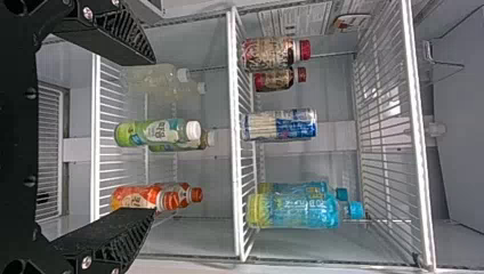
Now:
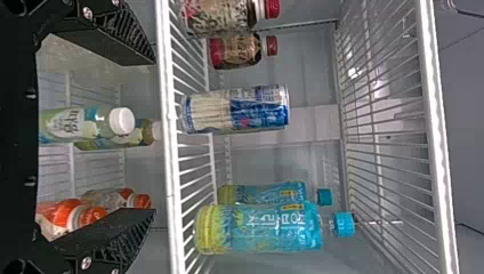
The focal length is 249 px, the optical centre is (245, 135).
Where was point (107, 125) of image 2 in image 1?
[184, 133]
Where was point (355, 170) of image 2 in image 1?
[368, 175]
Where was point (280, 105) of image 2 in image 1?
[310, 123]
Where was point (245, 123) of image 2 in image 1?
[286, 135]
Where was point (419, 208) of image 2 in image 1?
hidden
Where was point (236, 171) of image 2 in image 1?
[269, 174]
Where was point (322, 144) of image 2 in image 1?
[341, 153]
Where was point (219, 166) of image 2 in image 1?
[258, 167]
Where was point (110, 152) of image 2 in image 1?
[170, 154]
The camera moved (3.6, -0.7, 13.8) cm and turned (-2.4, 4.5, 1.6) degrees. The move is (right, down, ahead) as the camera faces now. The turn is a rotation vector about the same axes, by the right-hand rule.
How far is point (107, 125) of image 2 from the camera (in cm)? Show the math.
In image 1: (184, 133)
Lens distortion: small
Corrected for the turn = (184, 133) rotated by (2.4, -4.5, -1.6) degrees = (163, 124)
Disparity in x = 163 - 107 = 56 px
Pixels from centre = 163 - 245 = -82 px
Depth = (focal length × move right - pixels from centre × move ahead) / disparity = (249 × 3.6 - (-82) × 13.8) / 56 = (896.4 - (-1131.6)) / 56 = 2028 / 56 = 36.2 cm
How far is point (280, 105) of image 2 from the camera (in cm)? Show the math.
In image 1: (310, 123)
Lens distortion: small
Corrected for the turn = (310, 123) rotated by (2.4, -4.5, -1.6) degrees = (289, 111)
Disparity in x = 289 - 280 = 9 px, too small to triangulate
Depth ≈ 28.9 cm
